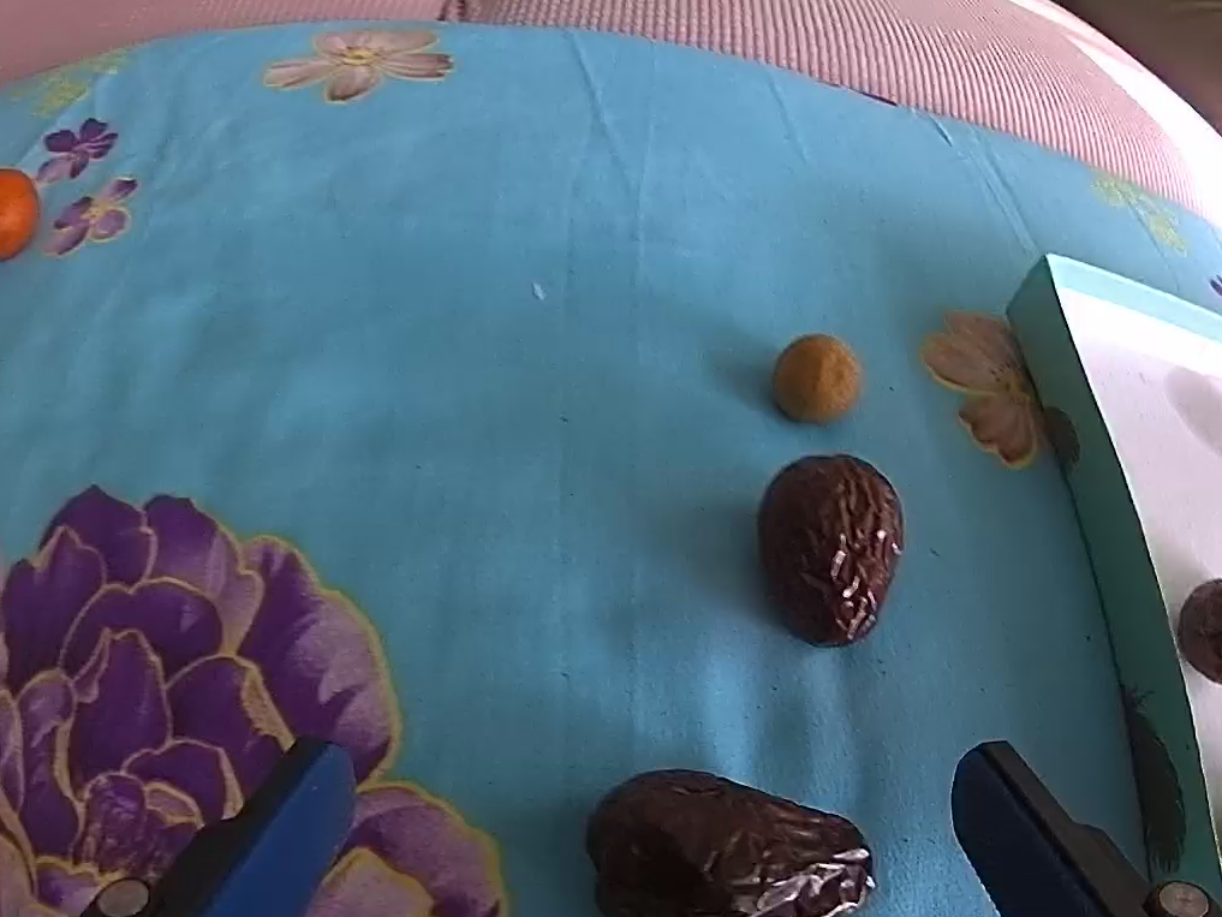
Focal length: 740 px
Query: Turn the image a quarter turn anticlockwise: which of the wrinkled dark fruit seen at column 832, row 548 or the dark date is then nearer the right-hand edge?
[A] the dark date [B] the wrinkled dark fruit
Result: [A] the dark date
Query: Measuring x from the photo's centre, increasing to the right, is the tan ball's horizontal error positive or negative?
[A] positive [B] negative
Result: [A] positive
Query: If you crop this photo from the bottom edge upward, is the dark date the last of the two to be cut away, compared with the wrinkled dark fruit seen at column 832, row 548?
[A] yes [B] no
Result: [B] no
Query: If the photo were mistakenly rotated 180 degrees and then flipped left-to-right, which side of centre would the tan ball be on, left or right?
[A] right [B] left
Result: [A] right
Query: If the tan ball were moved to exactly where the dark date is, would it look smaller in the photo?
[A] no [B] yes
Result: [A] no
